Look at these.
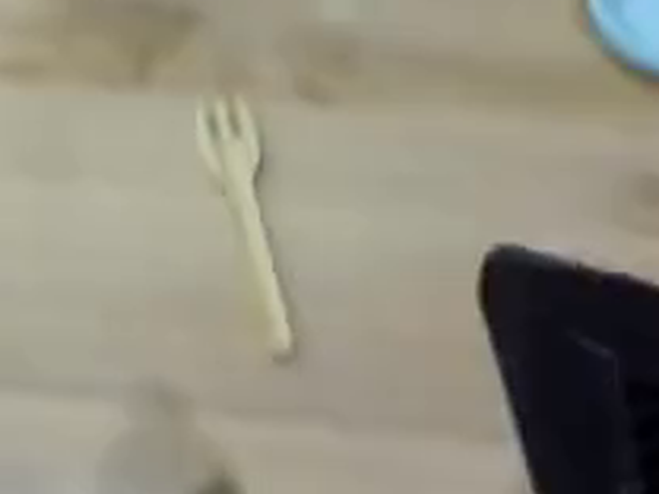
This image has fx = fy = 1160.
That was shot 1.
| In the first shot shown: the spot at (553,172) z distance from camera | 479 millimeters |
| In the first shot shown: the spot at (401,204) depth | 471 millimeters |
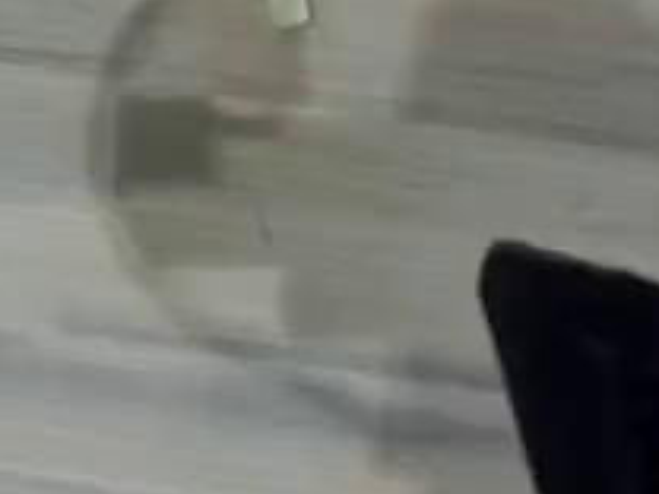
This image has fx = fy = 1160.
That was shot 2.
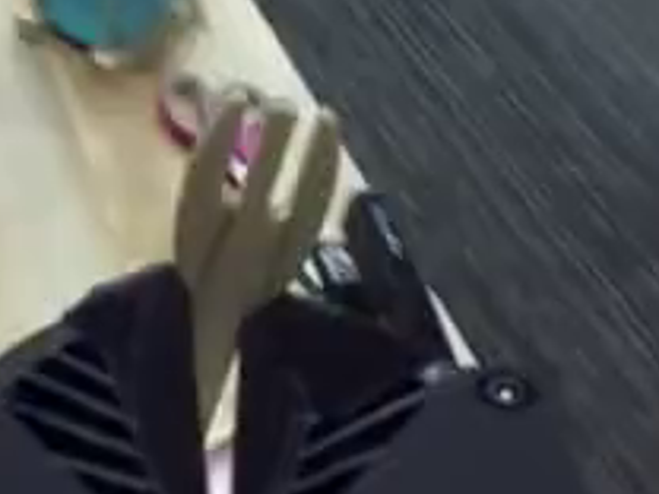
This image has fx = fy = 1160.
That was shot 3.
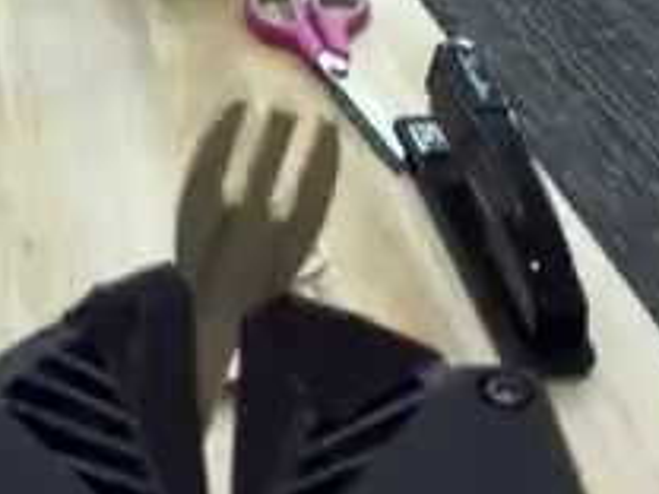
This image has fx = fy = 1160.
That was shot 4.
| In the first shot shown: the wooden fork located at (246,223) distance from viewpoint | 460 millimeters |
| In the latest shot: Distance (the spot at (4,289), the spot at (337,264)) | 145 millimeters |
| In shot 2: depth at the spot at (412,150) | 385 millimeters |
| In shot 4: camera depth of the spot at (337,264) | 517 millimeters |
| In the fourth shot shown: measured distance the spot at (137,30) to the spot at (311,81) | 111 millimeters |
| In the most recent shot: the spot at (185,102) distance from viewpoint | 609 millimeters |
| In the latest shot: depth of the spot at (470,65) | 545 millimeters |
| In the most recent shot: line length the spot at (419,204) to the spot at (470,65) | 70 millimeters |
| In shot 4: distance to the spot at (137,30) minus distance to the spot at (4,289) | 188 millimeters |
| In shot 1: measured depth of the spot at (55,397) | 435 millimeters |
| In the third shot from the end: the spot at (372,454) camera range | 412 millimeters |
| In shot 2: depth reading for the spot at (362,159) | 385 millimeters |
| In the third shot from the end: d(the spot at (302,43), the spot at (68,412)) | 154 millimeters |
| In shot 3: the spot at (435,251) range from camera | 1963 millimeters |
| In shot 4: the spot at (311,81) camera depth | 640 millimeters |
